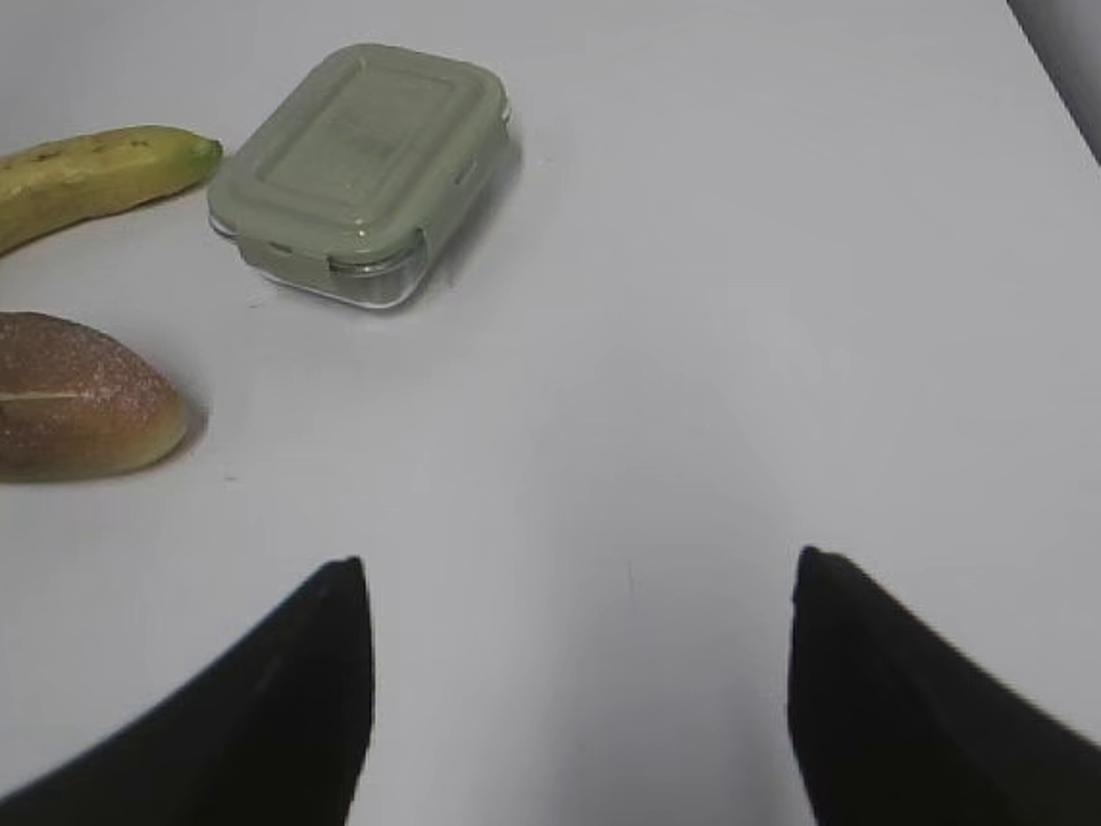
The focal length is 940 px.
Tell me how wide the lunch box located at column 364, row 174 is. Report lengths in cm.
10.7 cm
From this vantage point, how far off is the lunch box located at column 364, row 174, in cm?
42.1 cm
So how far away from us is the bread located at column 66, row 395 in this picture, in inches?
14.2 in
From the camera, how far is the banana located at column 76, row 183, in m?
0.471 m
